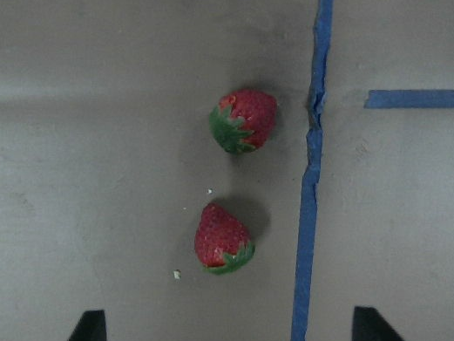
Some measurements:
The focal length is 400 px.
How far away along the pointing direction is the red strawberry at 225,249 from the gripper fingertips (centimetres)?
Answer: 5.1 centimetres.
